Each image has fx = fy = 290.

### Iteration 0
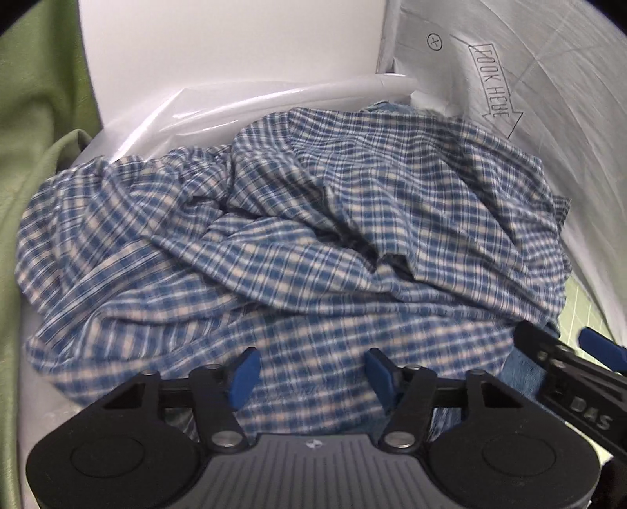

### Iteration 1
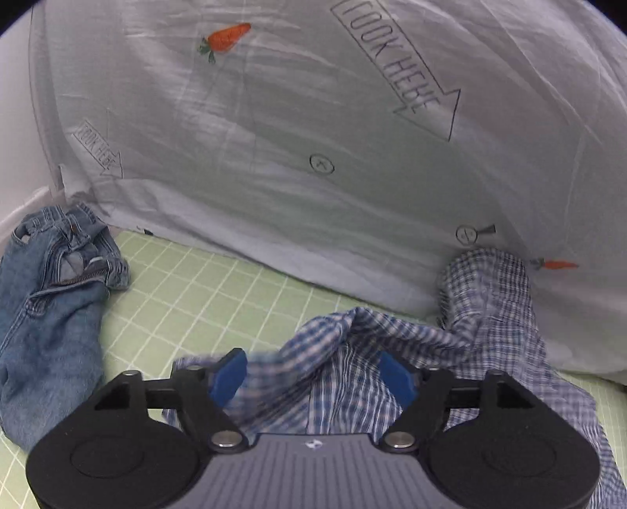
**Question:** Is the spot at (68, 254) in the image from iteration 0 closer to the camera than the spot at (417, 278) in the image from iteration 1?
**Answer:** Yes.

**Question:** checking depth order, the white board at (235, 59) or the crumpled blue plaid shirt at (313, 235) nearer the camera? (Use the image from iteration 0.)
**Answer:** The crumpled blue plaid shirt.

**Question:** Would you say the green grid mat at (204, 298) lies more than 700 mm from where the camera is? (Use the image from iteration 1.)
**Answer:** No.

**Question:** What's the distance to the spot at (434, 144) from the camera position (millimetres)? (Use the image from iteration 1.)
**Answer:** Approx. 215 mm.

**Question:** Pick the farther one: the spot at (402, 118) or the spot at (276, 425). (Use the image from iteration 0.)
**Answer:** The spot at (402, 118).

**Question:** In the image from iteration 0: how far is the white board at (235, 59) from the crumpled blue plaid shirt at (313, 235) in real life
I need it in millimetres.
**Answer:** Approx. 196 mm.

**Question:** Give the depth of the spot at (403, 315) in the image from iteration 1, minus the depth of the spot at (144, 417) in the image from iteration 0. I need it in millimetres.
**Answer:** 323 mm.

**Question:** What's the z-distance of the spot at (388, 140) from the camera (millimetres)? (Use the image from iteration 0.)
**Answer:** Approx. 231 mm.

